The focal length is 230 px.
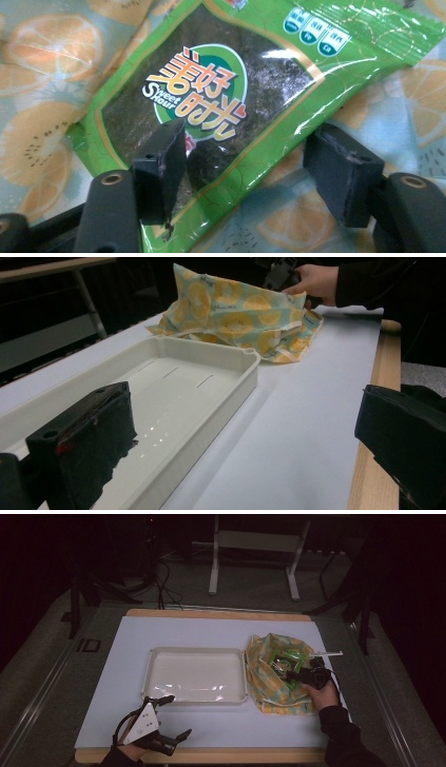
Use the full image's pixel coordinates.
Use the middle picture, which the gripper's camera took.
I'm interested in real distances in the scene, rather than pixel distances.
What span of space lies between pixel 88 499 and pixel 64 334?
6.367ft

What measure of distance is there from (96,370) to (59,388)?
0.05 metres

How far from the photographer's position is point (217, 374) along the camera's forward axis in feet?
1.08

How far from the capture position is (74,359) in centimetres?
42.9

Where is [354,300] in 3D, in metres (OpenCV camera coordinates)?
(0.238, -0.149, 0.409)

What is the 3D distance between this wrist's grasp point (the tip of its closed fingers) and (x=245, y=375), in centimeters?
14.4

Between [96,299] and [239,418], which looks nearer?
[239,418]

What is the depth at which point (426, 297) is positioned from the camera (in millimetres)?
366

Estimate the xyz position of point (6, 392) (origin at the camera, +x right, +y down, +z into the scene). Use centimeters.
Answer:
(-33.9, 1.4, 35.6)

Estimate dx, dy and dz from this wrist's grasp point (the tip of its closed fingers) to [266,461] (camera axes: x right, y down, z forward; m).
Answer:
(0.030, 0.062, 0.092)

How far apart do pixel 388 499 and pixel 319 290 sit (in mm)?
365

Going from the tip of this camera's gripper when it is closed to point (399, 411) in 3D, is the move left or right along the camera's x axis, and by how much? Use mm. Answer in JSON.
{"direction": "right", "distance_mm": 46}

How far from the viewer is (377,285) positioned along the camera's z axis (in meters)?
0.38

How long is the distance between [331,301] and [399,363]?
0.593ft

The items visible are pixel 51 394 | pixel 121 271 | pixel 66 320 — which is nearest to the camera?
pixel 51 394

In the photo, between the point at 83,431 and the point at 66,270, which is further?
the point at 66,270

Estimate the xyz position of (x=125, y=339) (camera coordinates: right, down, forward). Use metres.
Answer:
(-0.209, -0.094, 0.488)

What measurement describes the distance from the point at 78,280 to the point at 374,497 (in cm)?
188.5

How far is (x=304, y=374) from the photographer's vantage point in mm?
311

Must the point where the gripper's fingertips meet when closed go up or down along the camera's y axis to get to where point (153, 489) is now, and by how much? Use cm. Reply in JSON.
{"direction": "down", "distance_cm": 6.8}

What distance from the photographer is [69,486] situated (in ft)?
0.19

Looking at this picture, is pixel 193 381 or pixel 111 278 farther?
pixel 111 278

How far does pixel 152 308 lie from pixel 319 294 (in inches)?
70.35

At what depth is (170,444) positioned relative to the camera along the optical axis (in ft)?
0.77

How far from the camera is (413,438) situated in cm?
6.7

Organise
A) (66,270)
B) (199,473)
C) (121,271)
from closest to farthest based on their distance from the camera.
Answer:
1. (199,473)
2. (66,270)
3. (121,271)

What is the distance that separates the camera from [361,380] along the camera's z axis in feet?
0.94
